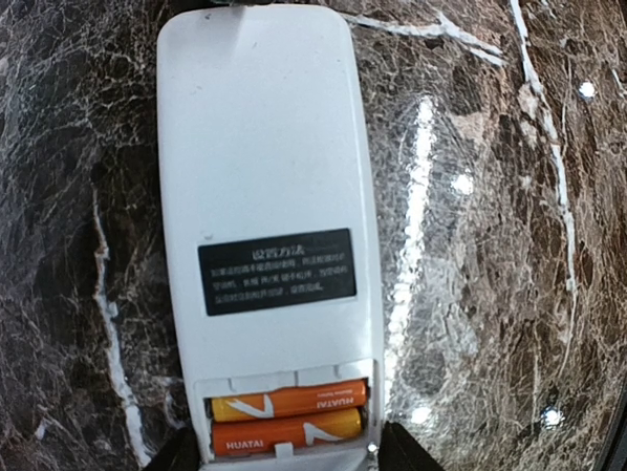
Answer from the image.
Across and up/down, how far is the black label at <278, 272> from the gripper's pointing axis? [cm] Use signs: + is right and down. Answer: (-0.4, -4.8)
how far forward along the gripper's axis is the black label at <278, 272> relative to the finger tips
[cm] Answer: 1.4
